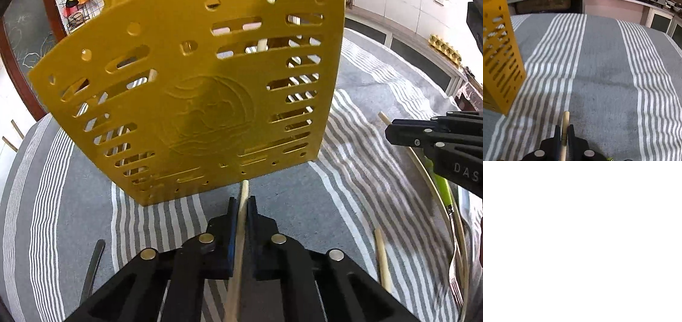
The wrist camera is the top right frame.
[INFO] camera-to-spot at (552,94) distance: 16.6 cm
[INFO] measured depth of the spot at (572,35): 27.0 cm
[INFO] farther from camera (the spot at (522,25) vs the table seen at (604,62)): The spot at (522,25)
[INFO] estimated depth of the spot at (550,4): 83.0 cm
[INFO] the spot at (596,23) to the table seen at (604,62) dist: 16.3 cm
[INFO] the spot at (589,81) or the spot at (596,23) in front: The spot at (589,81)
